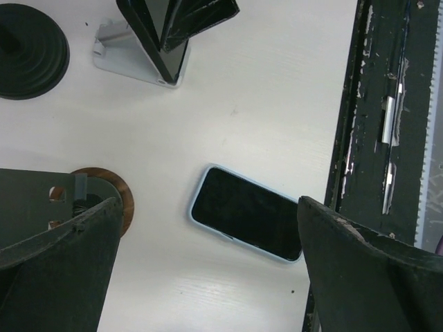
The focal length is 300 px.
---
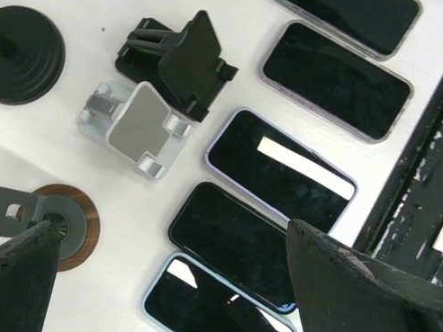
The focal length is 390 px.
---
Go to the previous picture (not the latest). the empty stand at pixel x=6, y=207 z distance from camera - 22.0 cm
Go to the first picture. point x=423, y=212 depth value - 41.5 cm
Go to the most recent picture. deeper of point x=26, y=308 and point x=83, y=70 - Point x=83, y=70
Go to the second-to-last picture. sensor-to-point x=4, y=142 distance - 32.7 cm
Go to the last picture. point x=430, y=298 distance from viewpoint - 7.8 cm
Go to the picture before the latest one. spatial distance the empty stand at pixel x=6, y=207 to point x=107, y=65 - 20.9 cm
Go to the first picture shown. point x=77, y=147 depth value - 34.2 cm
